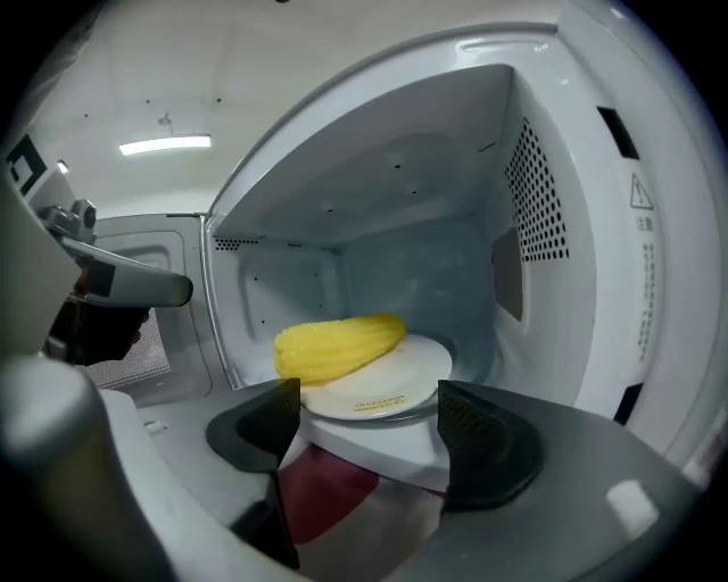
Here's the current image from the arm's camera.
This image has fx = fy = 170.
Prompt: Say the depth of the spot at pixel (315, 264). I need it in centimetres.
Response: 31.5 cm.

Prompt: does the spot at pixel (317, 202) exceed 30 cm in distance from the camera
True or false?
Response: False.

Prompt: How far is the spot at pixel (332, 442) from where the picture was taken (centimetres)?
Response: 10.0 cm.

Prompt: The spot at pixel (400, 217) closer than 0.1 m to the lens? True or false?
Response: False.

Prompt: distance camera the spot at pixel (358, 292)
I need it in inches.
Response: 14.4 in.

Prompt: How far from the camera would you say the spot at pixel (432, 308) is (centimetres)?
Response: 29.2 cm.

